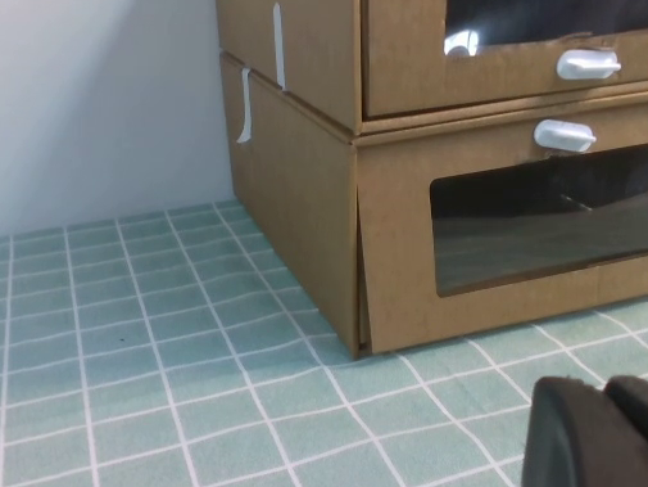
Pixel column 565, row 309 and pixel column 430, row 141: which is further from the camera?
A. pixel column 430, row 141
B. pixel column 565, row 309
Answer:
B. pixel column 565, row 309
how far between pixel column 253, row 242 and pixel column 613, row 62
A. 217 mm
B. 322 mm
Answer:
B. 322 mm
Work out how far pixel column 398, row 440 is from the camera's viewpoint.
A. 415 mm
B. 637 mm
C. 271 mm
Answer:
A. 415 mm
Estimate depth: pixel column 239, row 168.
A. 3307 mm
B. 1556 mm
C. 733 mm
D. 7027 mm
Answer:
C. 733 mm
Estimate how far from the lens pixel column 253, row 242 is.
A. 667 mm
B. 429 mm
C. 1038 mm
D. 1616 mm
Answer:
A. 667 mm
